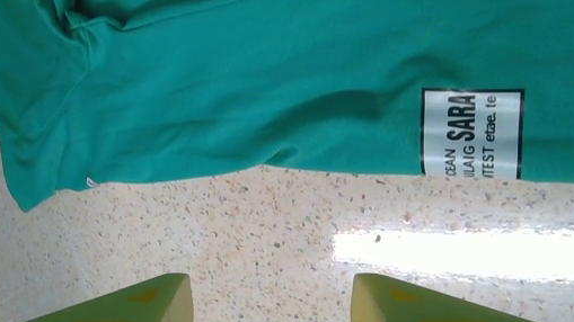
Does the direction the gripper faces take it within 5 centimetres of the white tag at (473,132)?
No

